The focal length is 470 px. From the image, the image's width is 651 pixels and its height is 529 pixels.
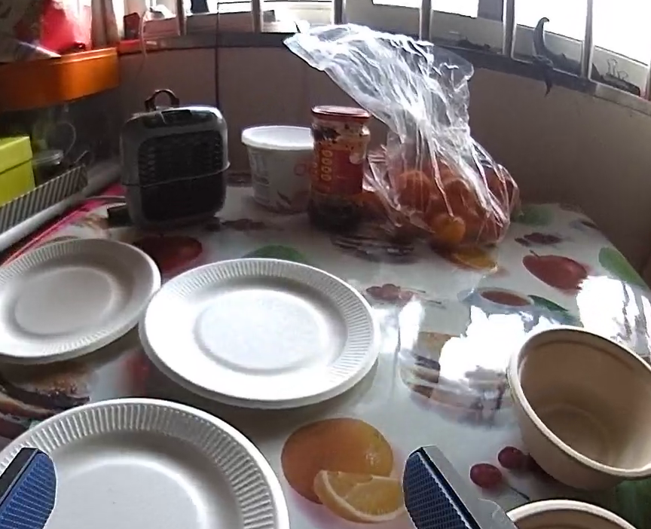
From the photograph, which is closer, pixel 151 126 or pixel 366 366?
pixel 366 366

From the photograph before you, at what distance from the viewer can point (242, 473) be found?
0.22m

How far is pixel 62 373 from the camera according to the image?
0.943ft

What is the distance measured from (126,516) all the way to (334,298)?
23.6cm

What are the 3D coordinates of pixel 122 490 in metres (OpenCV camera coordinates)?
(-0.106, 0.122, 0.211)

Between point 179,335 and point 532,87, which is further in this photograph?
point 532,87

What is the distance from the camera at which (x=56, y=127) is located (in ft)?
2.14

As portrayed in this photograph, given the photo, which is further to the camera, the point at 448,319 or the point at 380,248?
the point at 380,248

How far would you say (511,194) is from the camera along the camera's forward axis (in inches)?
22.50

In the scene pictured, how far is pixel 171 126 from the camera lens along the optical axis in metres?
0.45

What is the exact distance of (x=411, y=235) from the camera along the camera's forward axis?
53.1 cm

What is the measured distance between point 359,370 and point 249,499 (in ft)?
0.40

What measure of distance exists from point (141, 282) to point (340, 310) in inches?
6.77

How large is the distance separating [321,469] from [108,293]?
0.25 m

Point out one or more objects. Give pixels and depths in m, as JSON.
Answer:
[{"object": "tabletop", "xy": [566, 293], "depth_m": 0.457}]

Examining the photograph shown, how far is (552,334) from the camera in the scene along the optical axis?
29.6 cm

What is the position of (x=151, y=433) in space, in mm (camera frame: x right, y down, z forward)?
(-100, 99, 244)

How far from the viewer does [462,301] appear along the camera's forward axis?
42.0 cm
